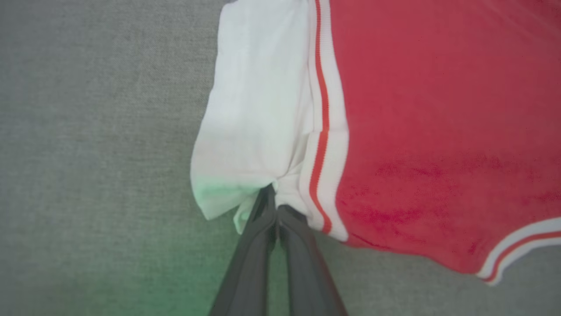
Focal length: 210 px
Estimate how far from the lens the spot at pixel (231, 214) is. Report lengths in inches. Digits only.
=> 4.0
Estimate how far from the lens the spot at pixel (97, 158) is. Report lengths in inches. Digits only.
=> 4.1
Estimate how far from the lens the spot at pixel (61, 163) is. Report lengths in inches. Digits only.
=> 4.0
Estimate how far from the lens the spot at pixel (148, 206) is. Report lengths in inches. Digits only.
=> 3.9
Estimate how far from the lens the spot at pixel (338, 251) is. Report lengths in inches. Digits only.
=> 4.0
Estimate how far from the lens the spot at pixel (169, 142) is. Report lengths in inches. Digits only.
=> 4.3
